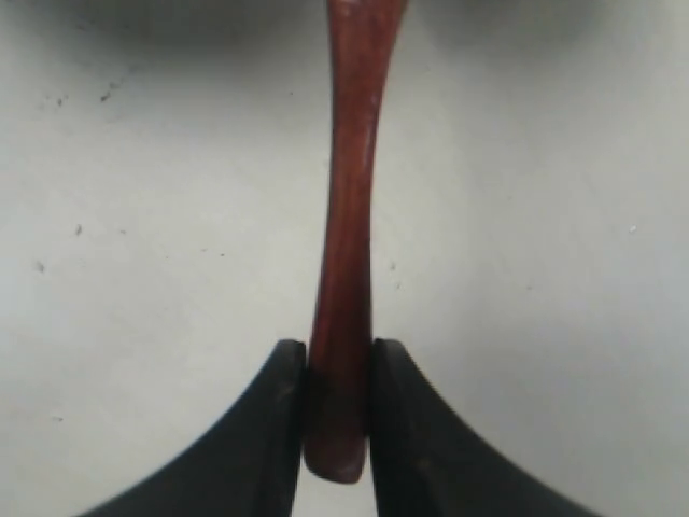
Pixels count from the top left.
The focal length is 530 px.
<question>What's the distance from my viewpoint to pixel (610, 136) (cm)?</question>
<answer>21.3</answer>
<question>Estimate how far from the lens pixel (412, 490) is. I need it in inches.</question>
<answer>2.6</answer>
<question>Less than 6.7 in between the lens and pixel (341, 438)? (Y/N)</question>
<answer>Y</answer>
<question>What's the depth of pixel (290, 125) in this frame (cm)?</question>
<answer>19.1</answer>
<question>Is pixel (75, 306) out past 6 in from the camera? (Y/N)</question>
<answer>Y</answer>
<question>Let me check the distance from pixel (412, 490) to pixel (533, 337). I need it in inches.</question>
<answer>8.6</answer>
